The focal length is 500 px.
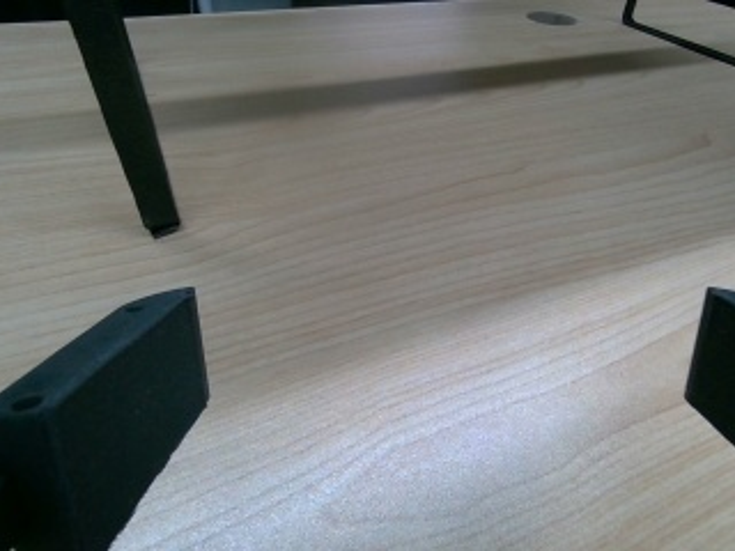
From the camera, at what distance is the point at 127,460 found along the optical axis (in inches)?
2.75

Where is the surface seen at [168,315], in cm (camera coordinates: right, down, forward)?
(-3.1, 0.6, 7.9)

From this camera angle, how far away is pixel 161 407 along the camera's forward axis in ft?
0.25

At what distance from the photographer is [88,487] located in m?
0.06

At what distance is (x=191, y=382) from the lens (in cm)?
8.5

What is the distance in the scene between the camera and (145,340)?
7.4cm

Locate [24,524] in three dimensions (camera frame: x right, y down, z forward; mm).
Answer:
(-40, 29, 59)

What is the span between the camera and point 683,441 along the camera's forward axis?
19.1 cm

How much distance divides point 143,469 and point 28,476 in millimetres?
17

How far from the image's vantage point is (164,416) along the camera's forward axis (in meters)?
0.08

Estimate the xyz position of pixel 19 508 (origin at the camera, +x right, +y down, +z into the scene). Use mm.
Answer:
(-40, 27, 59)

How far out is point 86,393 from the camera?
0.06 m

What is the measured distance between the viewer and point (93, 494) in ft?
0.21
